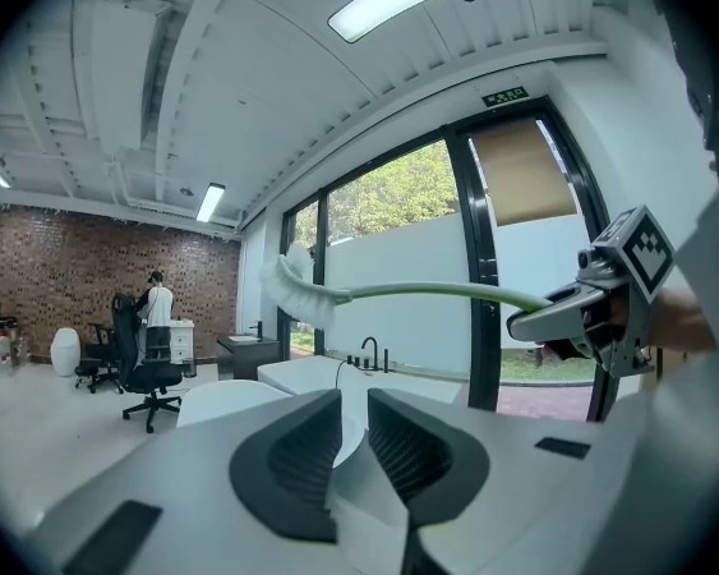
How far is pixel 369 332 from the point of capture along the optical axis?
6.793ft

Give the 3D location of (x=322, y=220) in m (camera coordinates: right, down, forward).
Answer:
(-0.551, -1.002, 2.781)

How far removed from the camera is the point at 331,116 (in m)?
1.928

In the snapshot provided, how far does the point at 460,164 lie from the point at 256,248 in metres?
3.779

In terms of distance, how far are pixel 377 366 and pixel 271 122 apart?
3162mm

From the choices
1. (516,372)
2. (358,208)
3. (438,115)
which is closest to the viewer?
(516,372)

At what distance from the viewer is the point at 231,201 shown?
11.663 ft

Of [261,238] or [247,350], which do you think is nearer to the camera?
[247,350]

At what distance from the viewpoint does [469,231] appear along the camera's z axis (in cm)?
143.3

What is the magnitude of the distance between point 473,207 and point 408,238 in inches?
26.43

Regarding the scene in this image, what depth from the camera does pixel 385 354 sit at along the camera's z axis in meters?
1.729

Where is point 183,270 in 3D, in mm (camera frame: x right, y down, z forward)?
(-3985, -400, 3495)

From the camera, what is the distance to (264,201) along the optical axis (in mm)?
3349

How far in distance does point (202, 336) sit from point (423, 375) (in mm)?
4711

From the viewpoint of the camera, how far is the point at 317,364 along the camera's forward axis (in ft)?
6.894

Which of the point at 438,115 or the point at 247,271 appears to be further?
the point at 247,271

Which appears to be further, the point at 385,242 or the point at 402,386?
the point at 385,242

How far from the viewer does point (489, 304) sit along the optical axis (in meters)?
1.309

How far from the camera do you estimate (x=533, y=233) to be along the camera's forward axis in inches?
45.45

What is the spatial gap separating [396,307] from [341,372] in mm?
890

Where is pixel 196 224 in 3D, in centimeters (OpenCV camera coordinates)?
(-382.6, -149.4, 364.3)

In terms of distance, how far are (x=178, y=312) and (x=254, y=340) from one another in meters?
2.987

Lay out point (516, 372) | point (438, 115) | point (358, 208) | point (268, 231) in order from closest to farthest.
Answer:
point (516, 372) → point (438, 115) → point (358, 208) → point (268, 231)
